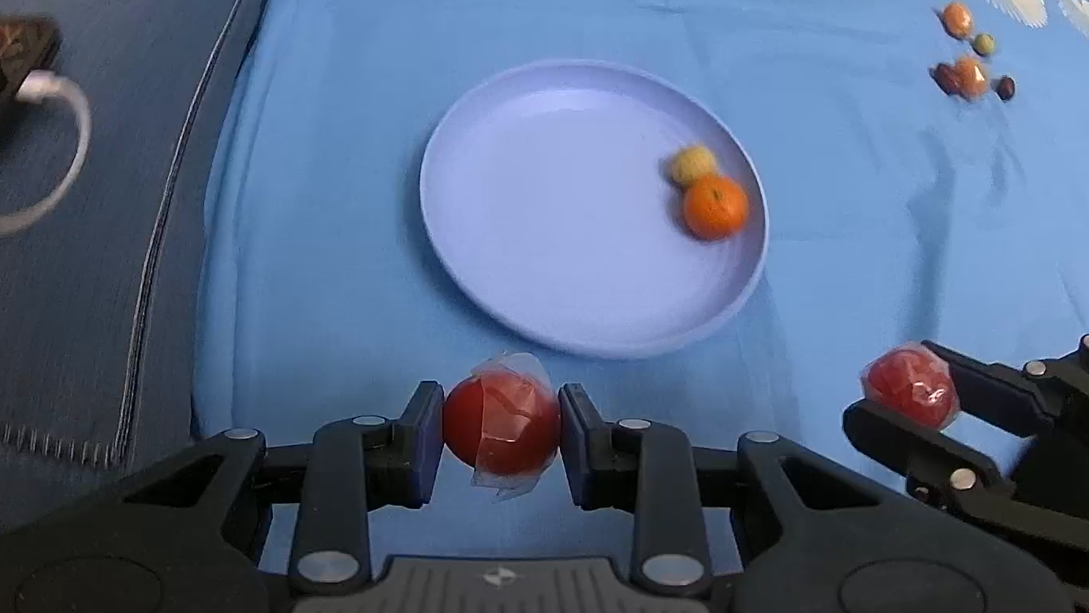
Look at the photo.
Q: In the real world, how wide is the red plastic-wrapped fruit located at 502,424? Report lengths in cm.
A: Maybe 2.7 centimetres.
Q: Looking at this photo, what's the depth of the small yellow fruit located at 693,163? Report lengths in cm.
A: The camera is 33.6 centimetres from the small yellow fruit located at 693,163.
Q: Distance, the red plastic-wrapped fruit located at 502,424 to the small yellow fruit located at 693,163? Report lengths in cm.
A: Close to 25.3 centimetres.
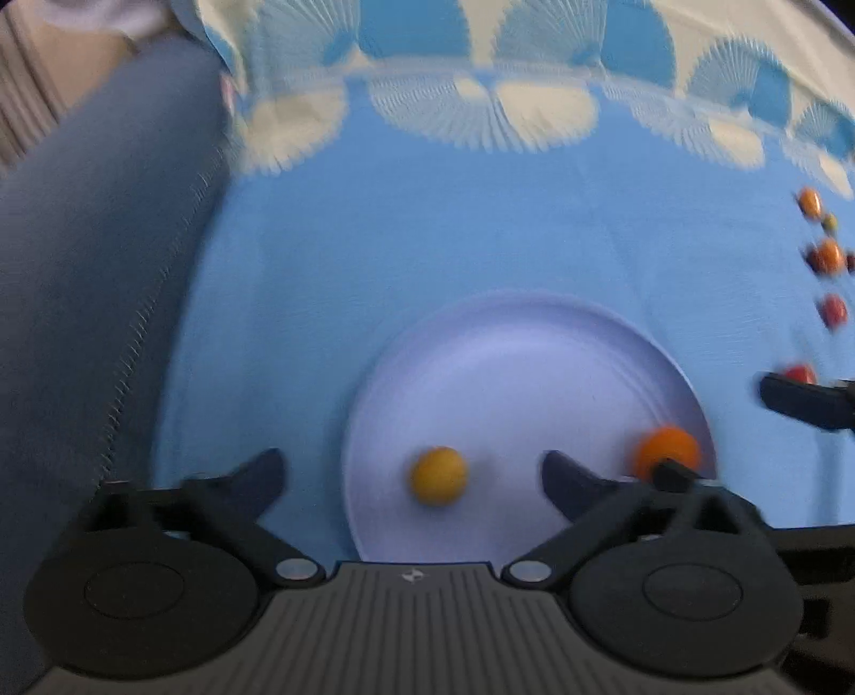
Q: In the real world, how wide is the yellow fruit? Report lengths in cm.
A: Maybe 2.9 centimetres.
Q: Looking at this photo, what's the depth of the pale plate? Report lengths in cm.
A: The camera is 23.3 centimetres from the pale plate.
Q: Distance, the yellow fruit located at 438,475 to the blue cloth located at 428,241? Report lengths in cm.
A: Close to 18.1 centimetres.
